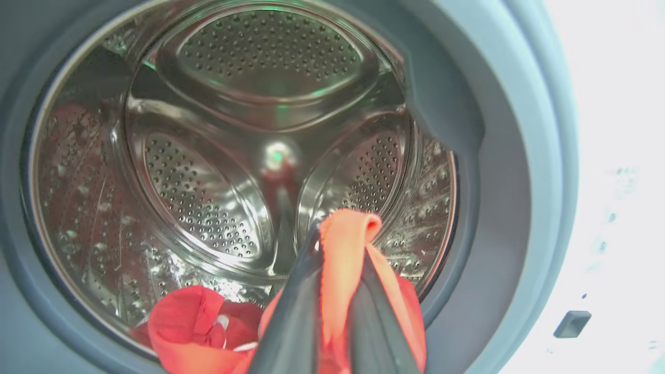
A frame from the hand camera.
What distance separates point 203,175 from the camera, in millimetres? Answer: 438 millimetres
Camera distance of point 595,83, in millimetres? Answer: 92 millimetres
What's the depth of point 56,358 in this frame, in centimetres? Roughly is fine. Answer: 15 centimetres
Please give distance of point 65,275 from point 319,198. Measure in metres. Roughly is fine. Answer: 0.33 metres
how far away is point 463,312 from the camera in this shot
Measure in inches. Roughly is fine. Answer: 6 inches
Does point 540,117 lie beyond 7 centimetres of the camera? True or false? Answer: True
